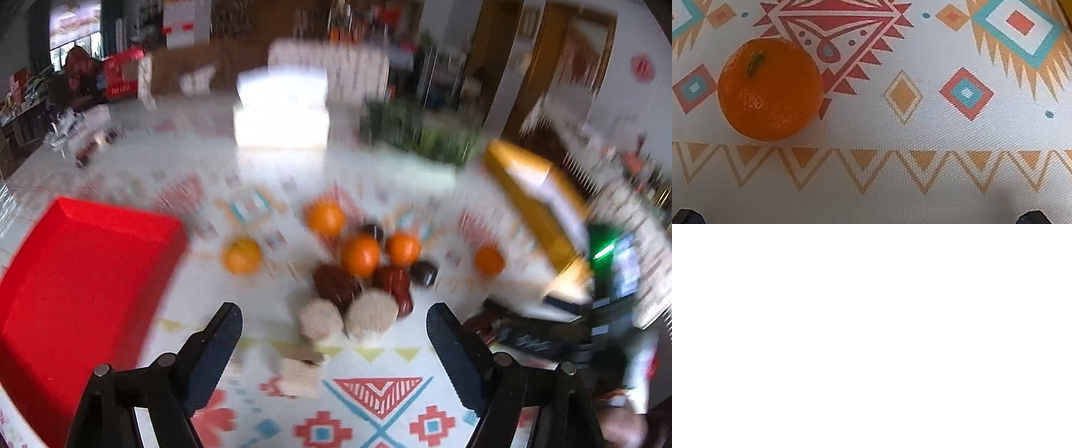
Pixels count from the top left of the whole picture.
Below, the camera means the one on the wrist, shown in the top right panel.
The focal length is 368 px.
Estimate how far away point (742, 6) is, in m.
0.172
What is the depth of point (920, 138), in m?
0.132
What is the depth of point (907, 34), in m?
0.160
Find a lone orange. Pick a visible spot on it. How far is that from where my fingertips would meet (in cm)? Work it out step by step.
Where the fingertips would meet: at (863, 209), depth ≈ 12.9 cm
Lone orange: at (771, 90), depth ≈ 10.9 cm
Ahead = object depth - fingertip depth = 10.9 - 12.9 = -2.0 cm
Right of the fingertips ≈ -2.8 cm
Down from the fingertips ≈ -4.2 cm
Straight-line distance = sqrt(ahead^2 + right^2 + down^2) = sqrt((-2.0)^2 + (-2.8)^2 + (-4.2)^2) = 5.4 cm
